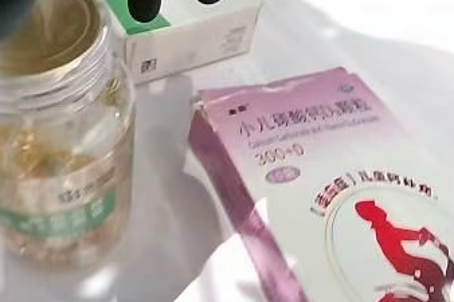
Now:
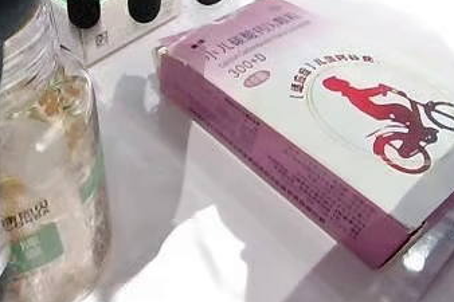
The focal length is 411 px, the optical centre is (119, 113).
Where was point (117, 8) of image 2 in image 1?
[172, 40]
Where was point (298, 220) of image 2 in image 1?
out of view
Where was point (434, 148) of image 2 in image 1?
out of view
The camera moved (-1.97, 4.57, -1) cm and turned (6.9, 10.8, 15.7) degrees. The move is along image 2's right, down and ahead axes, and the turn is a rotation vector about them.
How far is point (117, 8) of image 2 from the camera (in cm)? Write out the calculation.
In image 1: (172, 40)
Lens distortion: small
Corrected for the turn = (172, 40) rotated by (-6.9, -10.8, -15.7) degrees = (80, 89)
Parallax in y = 89 - 8 = 81 px
Pixels from centre = 89 - 113 = -24 px
Depth = (focal length * move down - pixels from centre * move ahead) / parallax = (411 * 4.57 - (-24) * (-1)) / 81 = (1878.27 - 24) / 81 = 1854.27 / 81 = 22.9 cm
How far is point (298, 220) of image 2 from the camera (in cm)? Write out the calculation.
In image 1: out of view, so can't triangulate
Depth ~ 16.8 cm
